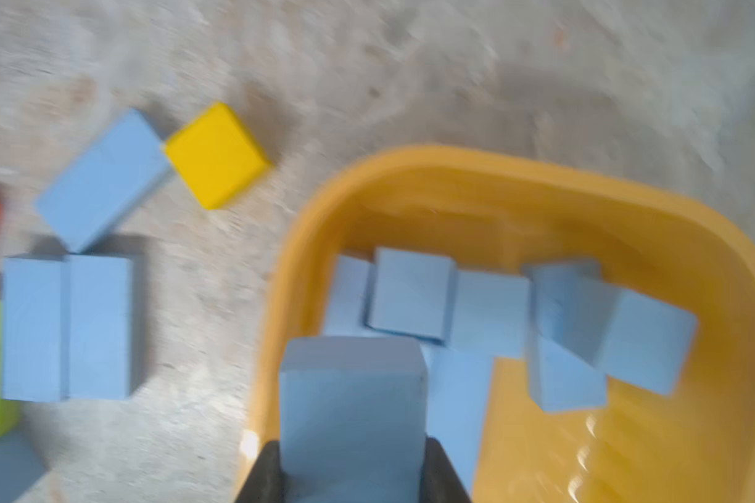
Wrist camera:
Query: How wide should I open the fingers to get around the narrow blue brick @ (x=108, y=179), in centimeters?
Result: ~3.1 centimeters
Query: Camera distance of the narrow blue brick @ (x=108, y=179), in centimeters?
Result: ~18.2 centimeters
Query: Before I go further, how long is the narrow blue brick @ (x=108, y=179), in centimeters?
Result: ~6.1 centimeters
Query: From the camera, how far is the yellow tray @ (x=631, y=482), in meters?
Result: ~0.174 meters
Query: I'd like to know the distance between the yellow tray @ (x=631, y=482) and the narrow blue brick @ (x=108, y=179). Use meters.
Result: ~0.254 meters
